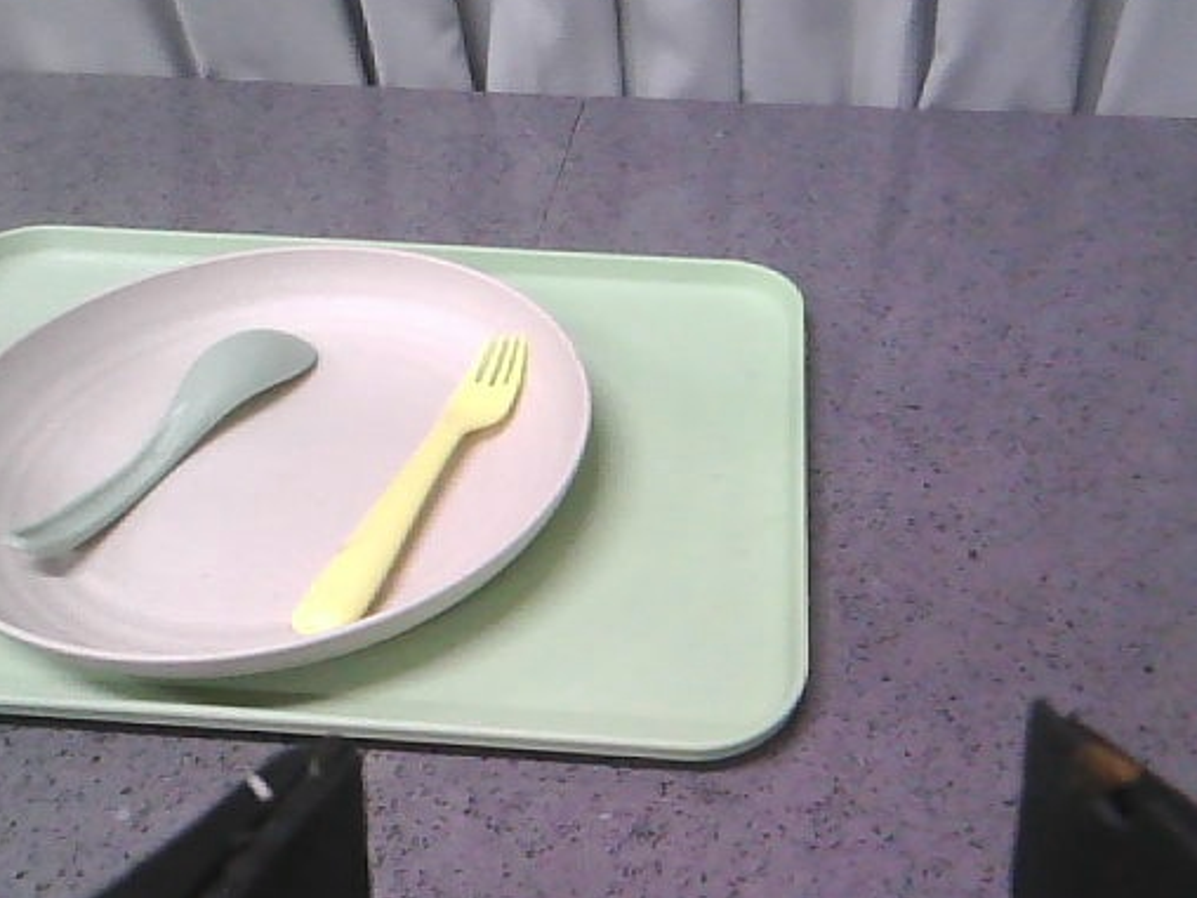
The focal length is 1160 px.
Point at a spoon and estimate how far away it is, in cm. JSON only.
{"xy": [248, 364], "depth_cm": 45.2}
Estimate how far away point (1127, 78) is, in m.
0.655
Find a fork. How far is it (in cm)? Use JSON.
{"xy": [352, 578], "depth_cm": 38.4}
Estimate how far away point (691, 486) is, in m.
0.428
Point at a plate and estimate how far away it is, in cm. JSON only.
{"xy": [189, 590], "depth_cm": 38.8}
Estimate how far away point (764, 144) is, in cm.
64.1
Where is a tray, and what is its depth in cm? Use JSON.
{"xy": [639, 635], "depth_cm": 37.4}
